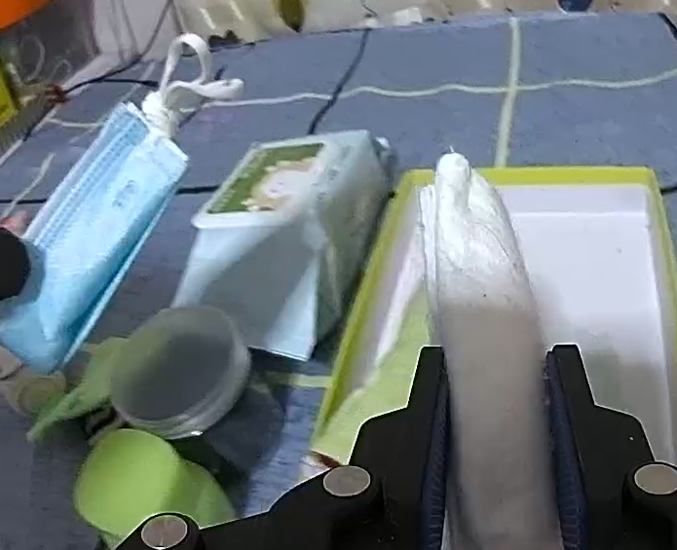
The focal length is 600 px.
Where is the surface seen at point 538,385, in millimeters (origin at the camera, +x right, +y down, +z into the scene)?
(38, 22, 112)

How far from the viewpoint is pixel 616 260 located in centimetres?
31.3

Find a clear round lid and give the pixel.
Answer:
(184,357)

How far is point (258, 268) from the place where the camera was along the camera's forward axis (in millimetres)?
301

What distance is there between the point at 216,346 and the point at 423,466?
196mm

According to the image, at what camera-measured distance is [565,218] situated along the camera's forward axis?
345 mm

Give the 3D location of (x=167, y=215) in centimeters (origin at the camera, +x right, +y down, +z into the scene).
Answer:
(-13.9, -4.4, 46.8)

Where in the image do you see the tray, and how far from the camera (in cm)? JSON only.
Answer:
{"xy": [668, 292], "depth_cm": 26.1}

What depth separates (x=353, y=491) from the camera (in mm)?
81

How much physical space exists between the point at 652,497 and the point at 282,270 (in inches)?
9.47

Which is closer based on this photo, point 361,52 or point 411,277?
point 411,277

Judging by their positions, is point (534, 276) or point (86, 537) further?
point (534, 276)

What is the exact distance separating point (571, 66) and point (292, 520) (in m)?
0.51

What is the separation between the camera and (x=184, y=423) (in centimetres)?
24.7

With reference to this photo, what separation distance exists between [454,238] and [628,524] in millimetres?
78

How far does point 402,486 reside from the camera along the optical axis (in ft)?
0.28

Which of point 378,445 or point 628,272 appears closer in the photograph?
point 378,445

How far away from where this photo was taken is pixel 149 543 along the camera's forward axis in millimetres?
75

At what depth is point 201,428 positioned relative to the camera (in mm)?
251
